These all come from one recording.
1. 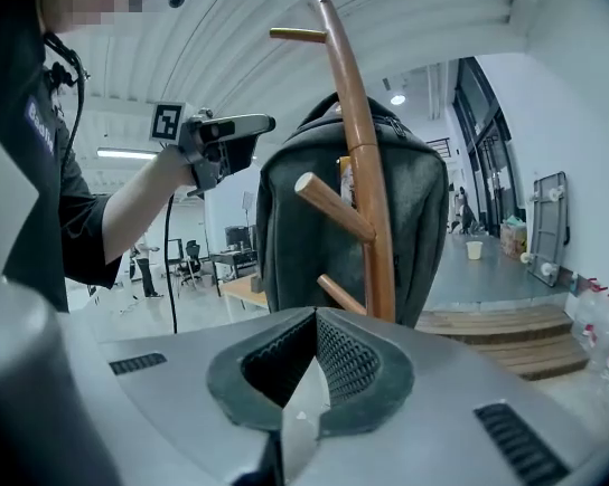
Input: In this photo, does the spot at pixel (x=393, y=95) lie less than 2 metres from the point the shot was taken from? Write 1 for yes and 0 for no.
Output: 0
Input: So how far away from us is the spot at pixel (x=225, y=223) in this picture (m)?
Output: 4.00
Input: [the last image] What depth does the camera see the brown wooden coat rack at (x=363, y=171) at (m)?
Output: 0.15
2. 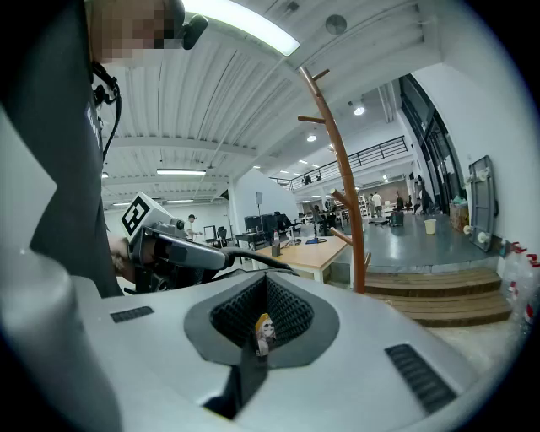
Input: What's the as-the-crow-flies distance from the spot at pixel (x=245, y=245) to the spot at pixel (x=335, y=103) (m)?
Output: 4.00
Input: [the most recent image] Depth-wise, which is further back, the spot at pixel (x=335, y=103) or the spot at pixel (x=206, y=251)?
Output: spot at pixel (x=335, y=103)
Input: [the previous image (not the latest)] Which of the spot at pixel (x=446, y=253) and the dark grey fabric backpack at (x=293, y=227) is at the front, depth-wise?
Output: dark grey fabric backpack at (x=293, y=227)
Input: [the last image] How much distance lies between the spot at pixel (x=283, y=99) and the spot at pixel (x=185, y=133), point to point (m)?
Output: 1.79
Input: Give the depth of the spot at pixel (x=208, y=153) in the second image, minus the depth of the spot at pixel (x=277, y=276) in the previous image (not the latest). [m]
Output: 2.47
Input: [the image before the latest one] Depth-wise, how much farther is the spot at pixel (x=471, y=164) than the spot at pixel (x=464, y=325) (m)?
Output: 2.29
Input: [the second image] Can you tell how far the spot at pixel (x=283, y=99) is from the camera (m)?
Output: 1.58
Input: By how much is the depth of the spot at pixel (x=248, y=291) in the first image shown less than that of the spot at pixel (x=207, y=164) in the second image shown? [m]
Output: 2.02
